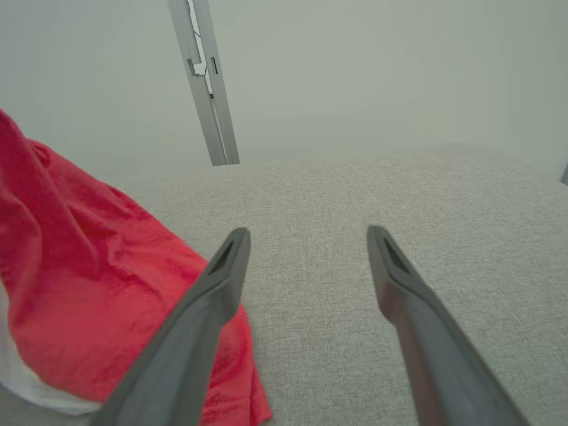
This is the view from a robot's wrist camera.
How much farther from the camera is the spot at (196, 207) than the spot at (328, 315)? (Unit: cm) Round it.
approx. 14 centimeters

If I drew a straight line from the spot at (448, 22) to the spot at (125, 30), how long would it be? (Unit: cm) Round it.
approx. 70 centimeters

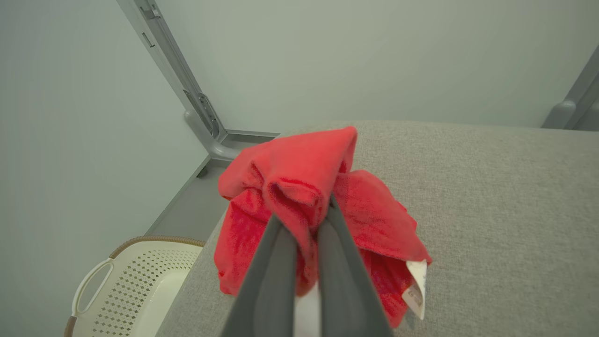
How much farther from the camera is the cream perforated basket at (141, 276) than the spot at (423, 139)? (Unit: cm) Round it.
approx. 27 centimeters

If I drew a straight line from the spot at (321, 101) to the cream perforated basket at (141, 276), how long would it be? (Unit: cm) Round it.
approx. 64 centimeters

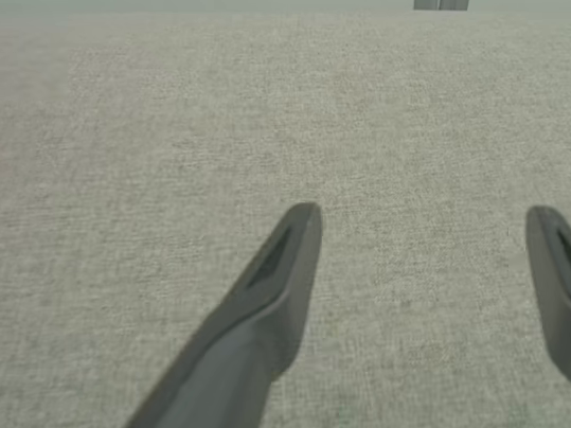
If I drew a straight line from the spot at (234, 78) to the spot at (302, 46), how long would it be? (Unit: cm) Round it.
approx. 5 centimeters

